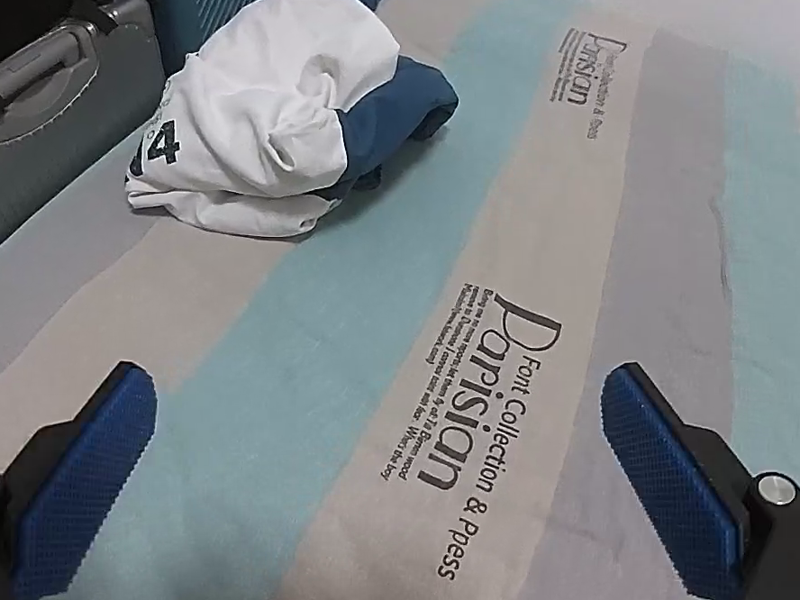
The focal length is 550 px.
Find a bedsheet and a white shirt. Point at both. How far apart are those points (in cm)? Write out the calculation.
Bedsheet: pixel (459, 260), depth ≈ 55.9 cm
White shirt: pixel (271, 116), depth ≈ 52.1 cm
Difference across the image ≈ 23.5 cm
Depth difference = 55.9 - 52.1 = 3.8 cm
Total distance = √(difference across the image² + depth difference²) = √(23.5² + 3.8²) = 23.8 cm
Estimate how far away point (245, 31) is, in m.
0.637
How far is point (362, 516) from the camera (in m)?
0.365
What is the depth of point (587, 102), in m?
0.778
